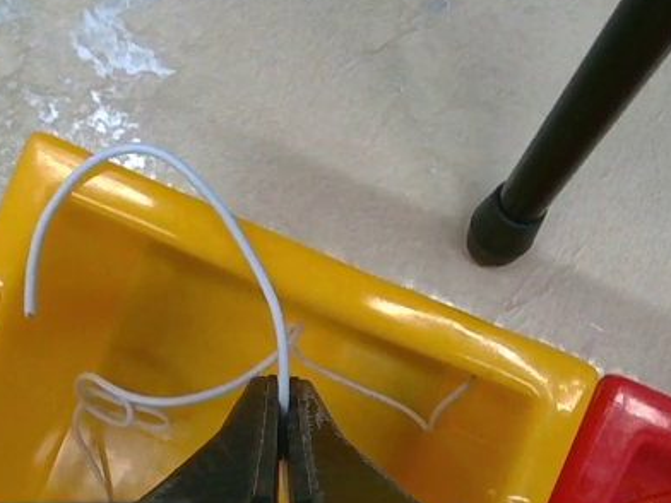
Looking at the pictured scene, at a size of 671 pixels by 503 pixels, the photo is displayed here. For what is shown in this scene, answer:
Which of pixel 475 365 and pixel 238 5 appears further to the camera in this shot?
pixel 238 5

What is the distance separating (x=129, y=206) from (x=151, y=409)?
0.09 m

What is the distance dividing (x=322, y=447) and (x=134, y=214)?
0.193ft

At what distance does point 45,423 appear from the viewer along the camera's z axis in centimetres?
16.9

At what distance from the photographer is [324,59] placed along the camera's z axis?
0.21 metres

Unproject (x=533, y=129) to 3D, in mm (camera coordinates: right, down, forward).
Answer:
(60, -37, 214)

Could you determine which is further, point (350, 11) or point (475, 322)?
point (350, 11)

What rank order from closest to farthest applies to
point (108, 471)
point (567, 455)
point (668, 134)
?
point (567, 455), point (108, 471), point (668, 134)

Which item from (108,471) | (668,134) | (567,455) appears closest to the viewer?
(567,455)

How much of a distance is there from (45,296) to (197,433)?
7.9 cm

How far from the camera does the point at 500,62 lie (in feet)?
0.70

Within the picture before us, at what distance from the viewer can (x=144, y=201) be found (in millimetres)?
128

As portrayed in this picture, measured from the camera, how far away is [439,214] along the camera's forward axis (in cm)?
21.0

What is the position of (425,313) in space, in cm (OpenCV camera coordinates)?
(1.7, 1.2, 13.1)

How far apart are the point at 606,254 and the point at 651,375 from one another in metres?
0.04

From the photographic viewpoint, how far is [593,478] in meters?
0.13

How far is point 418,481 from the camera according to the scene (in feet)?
0.60

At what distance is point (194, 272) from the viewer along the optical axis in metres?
0.20

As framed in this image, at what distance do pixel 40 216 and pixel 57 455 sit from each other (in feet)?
0.32

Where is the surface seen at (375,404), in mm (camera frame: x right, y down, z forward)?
(12, 47, 203)

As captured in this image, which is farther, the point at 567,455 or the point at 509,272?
the point at 509,272

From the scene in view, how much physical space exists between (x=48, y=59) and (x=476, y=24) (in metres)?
0.13

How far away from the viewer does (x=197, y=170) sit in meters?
0.21
